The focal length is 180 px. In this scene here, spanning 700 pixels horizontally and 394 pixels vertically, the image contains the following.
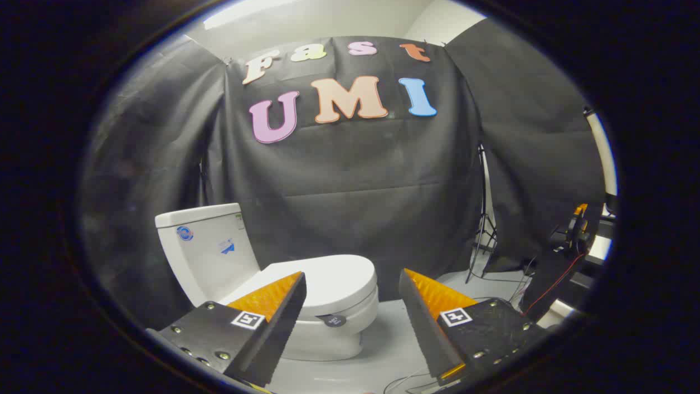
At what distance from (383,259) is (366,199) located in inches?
14.13

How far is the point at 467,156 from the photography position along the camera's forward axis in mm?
802

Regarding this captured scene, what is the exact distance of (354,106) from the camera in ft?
2.66

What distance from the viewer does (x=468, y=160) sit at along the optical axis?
804 millimetres

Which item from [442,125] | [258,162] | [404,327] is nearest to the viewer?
[404,327]

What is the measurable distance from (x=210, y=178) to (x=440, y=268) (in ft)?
4.64

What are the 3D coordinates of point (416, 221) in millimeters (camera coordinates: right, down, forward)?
(321, 134, 833)

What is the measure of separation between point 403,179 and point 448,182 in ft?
0.78

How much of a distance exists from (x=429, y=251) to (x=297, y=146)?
0.91 meters

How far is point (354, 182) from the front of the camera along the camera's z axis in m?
0.85

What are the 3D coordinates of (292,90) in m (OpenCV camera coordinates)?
(-0.324, -0.692, 0.828)

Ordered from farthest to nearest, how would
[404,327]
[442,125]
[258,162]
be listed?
[258,162] > [442,125] > [404,327]

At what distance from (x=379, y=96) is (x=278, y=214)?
878 mm

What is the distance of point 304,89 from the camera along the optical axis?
821 millimetres

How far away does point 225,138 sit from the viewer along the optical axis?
33.67 inches

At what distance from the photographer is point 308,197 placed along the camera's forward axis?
0.87 metres

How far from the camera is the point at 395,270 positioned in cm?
85.8

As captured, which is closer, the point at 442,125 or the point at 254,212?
the point at 442,125

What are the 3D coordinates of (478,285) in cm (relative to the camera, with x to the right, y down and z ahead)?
(75.6, 58.9, 75.2)

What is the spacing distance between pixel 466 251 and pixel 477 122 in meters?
0.89

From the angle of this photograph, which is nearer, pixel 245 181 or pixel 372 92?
pixel 372 92

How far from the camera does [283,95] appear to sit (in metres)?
0.83
